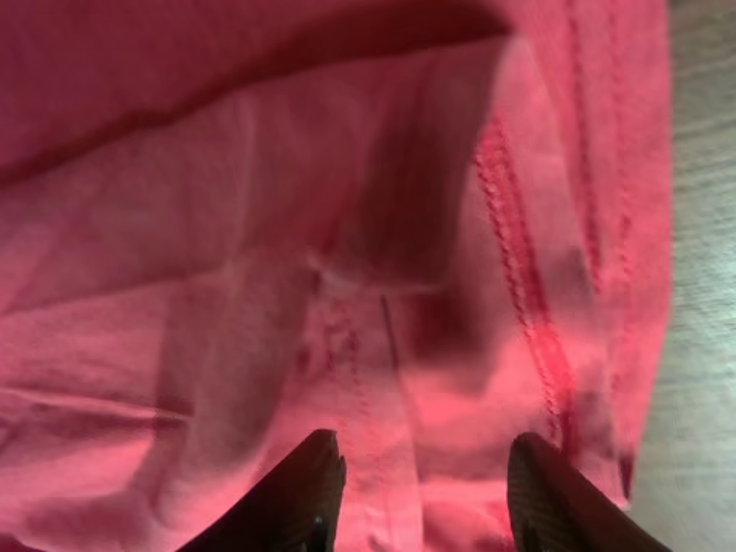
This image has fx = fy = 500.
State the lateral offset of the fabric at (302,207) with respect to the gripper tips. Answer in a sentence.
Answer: I need to move sideways to line up with the fabric at (302,207), and the move is 2.5 cm to the left.
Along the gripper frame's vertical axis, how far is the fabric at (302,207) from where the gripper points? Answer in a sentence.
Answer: In the gripper's frame, the vertical correction needed to align with the fabric at (302,207) is 4.1 cm up.
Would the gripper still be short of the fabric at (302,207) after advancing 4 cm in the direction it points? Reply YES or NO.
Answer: NO
